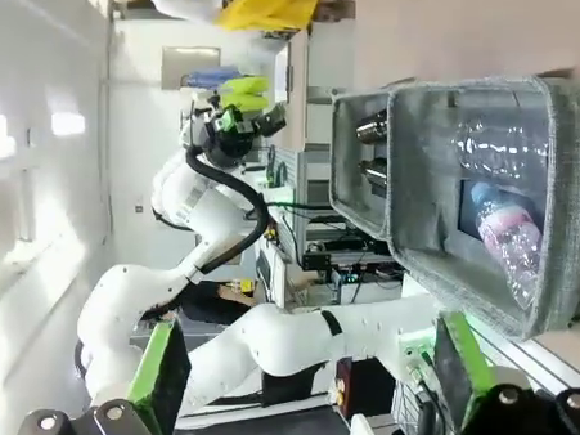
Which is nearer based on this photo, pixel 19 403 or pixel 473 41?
pixel 473 41

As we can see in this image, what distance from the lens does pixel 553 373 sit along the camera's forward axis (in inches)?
16.80

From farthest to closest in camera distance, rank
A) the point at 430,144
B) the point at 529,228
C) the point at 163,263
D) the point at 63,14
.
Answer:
1. the point at 163,263
2. the point at 63,14
3. the point at 430,144
4. the point at 529,228

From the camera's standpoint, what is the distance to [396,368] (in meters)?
0.948

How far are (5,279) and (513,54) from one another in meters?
3.036

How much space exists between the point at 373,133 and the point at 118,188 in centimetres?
537.1

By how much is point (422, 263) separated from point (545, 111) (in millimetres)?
227

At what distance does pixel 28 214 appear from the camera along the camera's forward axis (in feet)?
9.962

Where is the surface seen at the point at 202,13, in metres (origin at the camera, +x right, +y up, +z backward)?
(-0.470, 1.083, -2.290)

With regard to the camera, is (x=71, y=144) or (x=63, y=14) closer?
(x=63, y=14)

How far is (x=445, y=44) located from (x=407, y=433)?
0.866 m

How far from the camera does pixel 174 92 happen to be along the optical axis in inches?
223.58

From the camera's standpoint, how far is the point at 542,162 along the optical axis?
41.9cm

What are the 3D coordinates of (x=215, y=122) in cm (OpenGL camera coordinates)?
(-13.1, 16.6, -80.0)

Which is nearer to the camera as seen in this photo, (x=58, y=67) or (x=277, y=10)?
(x=277, y=10)

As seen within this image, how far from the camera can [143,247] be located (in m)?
5.848

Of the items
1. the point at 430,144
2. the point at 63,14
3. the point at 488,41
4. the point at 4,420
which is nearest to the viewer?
the point at 488,41

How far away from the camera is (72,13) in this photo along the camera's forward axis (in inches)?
153.06

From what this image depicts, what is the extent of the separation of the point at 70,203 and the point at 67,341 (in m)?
1.283

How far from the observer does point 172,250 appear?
19.440ft

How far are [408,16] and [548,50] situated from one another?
36.3 cm

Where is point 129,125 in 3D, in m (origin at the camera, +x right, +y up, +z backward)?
(-2.032, 1.149, -5.561)

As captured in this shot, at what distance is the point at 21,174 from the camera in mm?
2932
